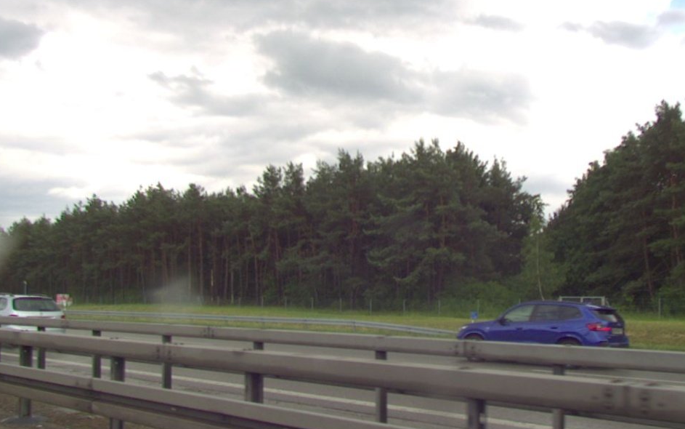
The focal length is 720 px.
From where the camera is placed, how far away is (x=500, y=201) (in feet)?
206

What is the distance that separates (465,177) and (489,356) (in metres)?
59.2

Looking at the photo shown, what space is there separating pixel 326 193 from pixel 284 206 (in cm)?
616

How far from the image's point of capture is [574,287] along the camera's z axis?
192 ft

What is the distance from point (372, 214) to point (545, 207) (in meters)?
23.2

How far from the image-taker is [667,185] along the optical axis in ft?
162

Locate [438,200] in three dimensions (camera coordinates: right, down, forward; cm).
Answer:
(811, -110, 6097)

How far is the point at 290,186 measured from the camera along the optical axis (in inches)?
2964

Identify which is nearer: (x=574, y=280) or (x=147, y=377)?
(x=147, y=377)

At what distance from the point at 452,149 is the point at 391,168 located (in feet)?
19.0

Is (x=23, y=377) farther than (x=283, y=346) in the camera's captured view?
Yes

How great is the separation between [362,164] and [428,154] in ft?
28.4

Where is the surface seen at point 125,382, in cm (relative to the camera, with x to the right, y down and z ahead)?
(-372, 281, 1243)

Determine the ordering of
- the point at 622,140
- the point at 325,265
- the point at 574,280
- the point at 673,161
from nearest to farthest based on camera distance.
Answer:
the point at 673,161, the point at 622,140, the point at 574,280, the point at 325,265

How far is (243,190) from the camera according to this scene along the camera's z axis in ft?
252

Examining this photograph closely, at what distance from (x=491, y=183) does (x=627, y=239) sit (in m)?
20.8

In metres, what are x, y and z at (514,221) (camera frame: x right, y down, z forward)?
(17.00, 0.72, 70.83)

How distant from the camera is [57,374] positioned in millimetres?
13622

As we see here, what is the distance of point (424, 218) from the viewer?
2359 inches

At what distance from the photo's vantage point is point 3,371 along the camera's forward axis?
13833mm

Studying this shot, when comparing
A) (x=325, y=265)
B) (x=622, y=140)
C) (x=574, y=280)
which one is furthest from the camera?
(x=325, y=265)

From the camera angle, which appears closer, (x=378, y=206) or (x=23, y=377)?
(x=23, y=377)

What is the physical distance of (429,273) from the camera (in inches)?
2182
